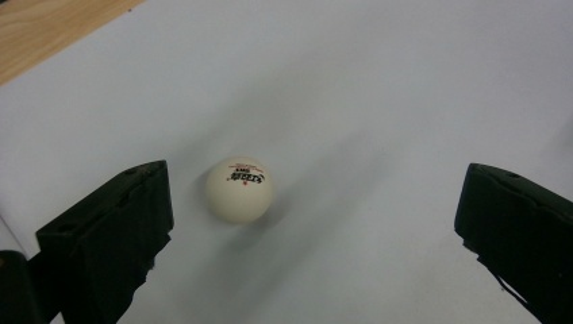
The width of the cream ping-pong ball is 3.7 centimeters.
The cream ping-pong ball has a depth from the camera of 15.5 centimeters.
